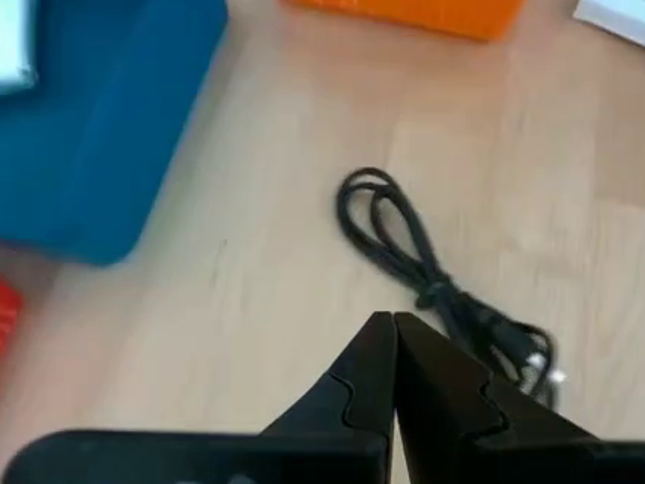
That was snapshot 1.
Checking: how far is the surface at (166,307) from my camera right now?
Somewhere near 0.222 m.
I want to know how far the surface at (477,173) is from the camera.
I'd estimate 0.230 m.
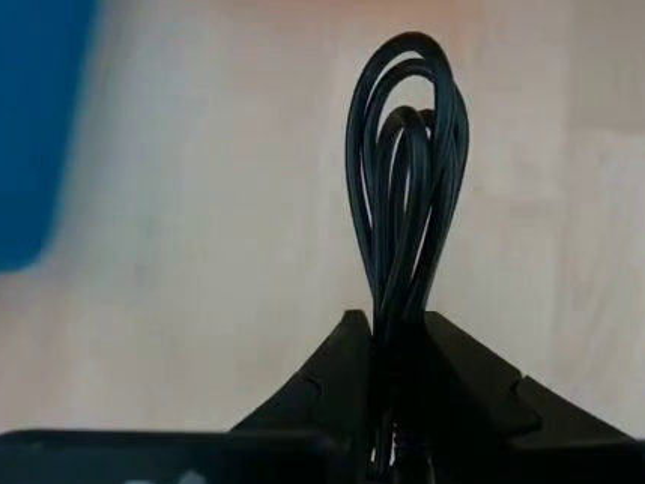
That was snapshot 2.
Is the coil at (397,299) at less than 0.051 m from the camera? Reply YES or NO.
NO
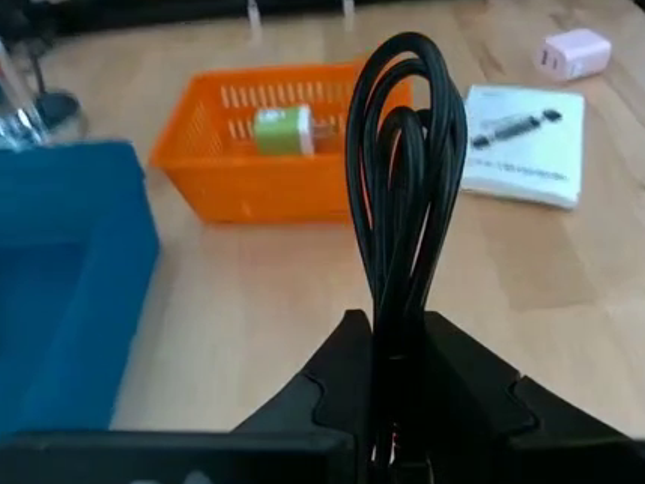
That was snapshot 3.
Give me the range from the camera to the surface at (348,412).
Roughly 0.063 m.
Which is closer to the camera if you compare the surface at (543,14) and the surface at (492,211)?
The nearer one is the surface at (492,211).
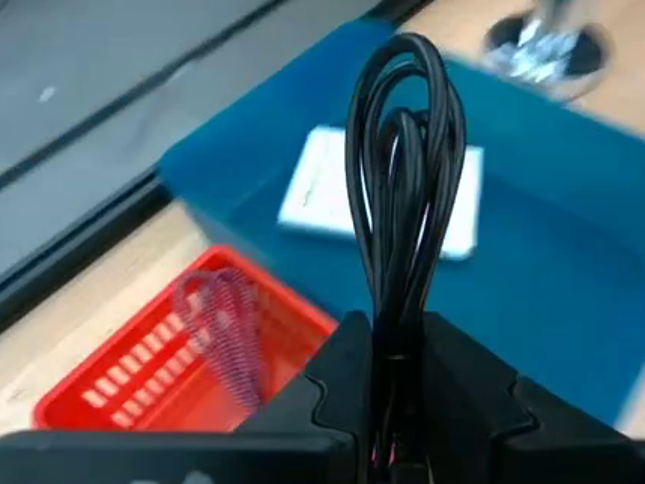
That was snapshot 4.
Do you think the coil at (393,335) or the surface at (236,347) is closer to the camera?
Looks like the coil at (393,335).
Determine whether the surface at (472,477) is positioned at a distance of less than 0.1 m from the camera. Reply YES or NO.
YES
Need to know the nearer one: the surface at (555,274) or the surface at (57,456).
The surface at (57,456), I think.
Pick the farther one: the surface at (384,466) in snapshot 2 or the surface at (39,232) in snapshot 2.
I'd go with the surface at (39,232) in snapshot 2.
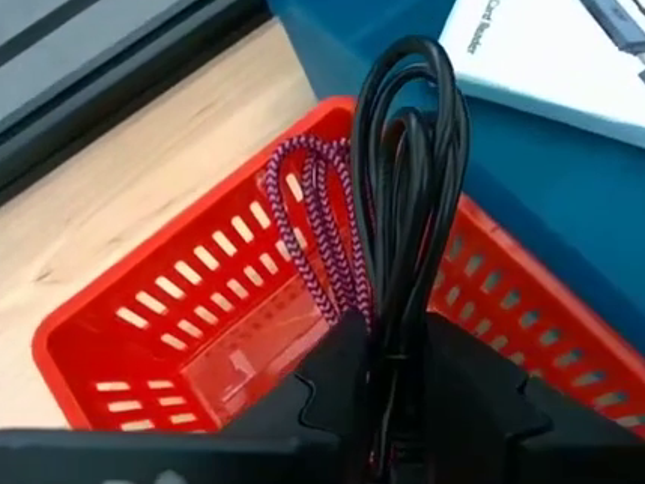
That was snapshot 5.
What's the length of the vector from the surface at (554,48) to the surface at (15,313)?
Around 0.233 m.
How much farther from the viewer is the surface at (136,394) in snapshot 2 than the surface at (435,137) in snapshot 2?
0.093 m behind.
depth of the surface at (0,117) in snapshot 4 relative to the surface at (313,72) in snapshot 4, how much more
Just about 1.370 m.
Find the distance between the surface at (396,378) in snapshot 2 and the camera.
I'd estimate 0.091 m.
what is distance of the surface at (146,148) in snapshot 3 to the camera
About 0.396 m.
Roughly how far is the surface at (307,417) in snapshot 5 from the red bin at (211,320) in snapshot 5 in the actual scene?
The distance is about 0.112 m.
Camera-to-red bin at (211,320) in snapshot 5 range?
It's 0.167 m away.
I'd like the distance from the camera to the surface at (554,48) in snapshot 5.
I'd estimate 0.190 m.
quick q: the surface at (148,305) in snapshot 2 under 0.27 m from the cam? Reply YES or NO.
YES
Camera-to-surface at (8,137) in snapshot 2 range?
It's 0.170 m away.
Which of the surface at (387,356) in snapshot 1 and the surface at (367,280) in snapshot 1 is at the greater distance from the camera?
The surface at (367,280) in snapshot 1 is further.
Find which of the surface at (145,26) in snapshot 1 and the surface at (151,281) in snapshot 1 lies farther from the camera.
The more distant is the surface at (151,281) in snapshot 1.
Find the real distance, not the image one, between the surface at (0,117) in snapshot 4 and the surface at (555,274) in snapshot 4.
Approximately 1.939 m.
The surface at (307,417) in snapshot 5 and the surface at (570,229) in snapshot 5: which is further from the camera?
I think the surface at (570,229) in snapshot 5.
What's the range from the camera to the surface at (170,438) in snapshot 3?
0.036 m, roughly.
